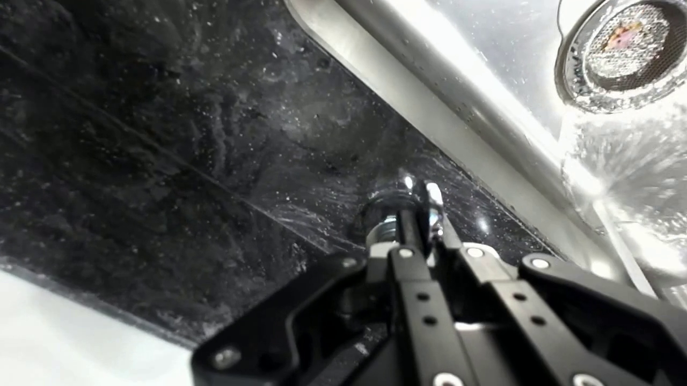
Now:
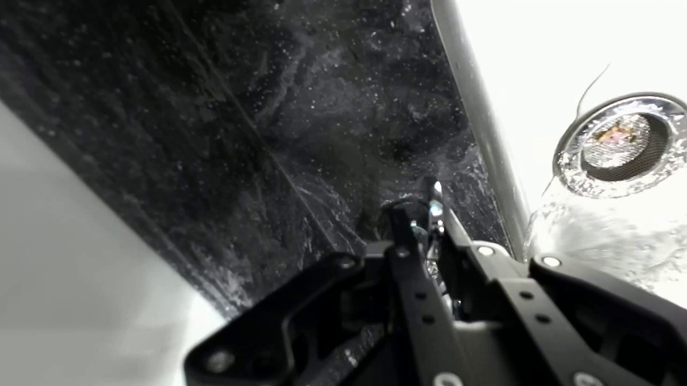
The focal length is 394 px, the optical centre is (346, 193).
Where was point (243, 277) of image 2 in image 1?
[222, 323]
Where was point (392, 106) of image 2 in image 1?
[315, 123]
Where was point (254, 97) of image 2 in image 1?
[203, 159]
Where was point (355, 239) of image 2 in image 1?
[352, 247]
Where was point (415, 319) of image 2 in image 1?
on the gripper
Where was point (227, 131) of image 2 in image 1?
[185, 198]
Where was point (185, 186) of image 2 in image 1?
[143, 264]
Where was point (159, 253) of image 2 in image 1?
[135, 328]
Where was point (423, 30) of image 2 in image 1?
[302, 48]
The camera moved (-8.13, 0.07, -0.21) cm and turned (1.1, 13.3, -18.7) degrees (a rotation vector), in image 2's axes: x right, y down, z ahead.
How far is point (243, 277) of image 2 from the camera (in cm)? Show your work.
Match in image 1: (222, 323)
Lens distortion: small
With the camera's turn undone = (222, 323) rotated by (-1.1, -13.3, 18.7) degrees = (69, 279)
Disparity in x = 69 - 243 = -174 px
Pixels from centre = 69 - 346 = -277 px
Depth = (focal length · move right - pixels from centre · move ahead) / disparity = (394 · (-8.13) - (-277) · (-0.21)) / (-174) = (-3203.22 - 58.17) / (-174) = -3261.39 / (-174) = 18.7 cm
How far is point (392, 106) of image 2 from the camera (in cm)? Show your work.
Match in image 1: (315, 123)
Lens distortion: small
With the camera's turn undone = (315, 123) rotated by (-1.1, -13.3, 18.7) degrees = (246, 106)
Disparity in x = 246 - 392 = -146 px
Pixels from centre = 246 - 346 = -100 px
Depth = (focal length · move right - pixels from centre · move ahead) / disparity = (394 · (-8.13) - (-100) · (-0.21)) / (-146) = (-3203.22 - 21) / (-146) = -3224.22 / (-146) = 22.1 cm
